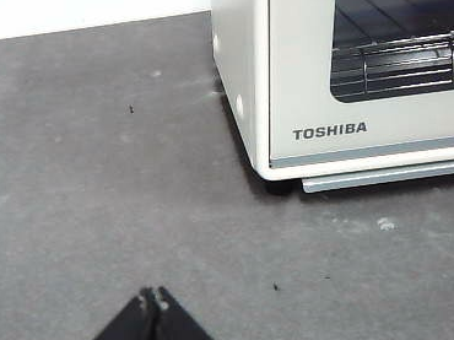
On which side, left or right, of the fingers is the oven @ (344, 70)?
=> right
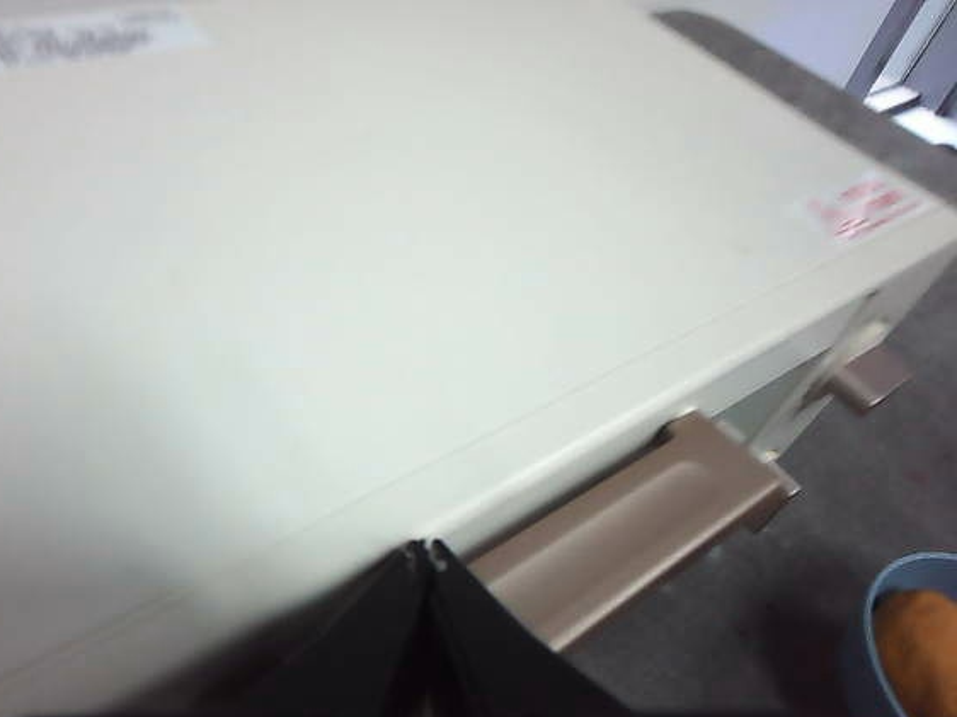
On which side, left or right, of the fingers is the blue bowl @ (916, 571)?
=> right
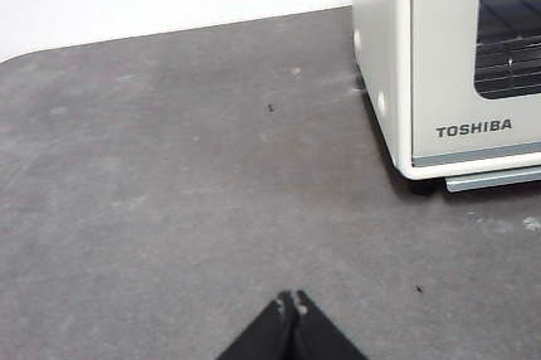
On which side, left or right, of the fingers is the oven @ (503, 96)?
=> right
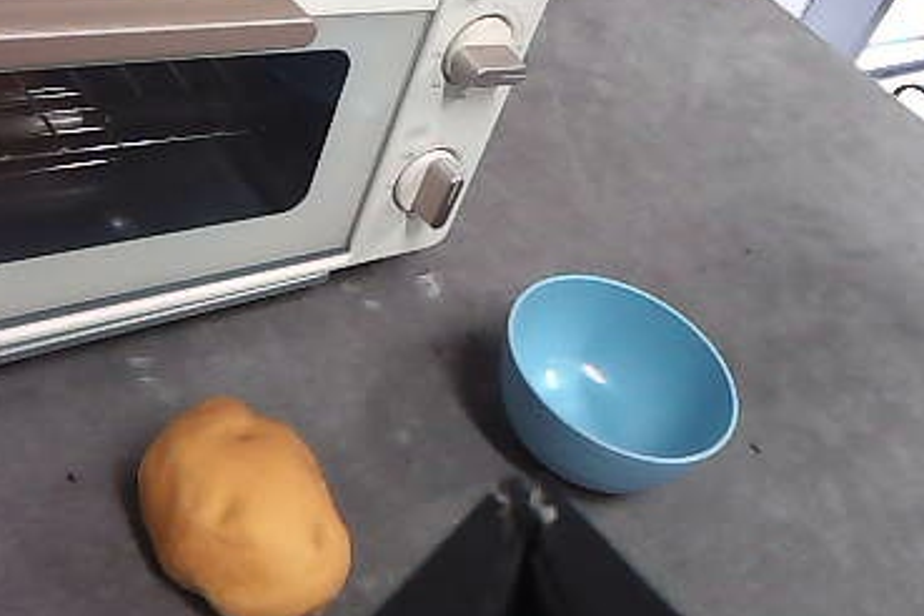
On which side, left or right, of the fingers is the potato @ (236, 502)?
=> left
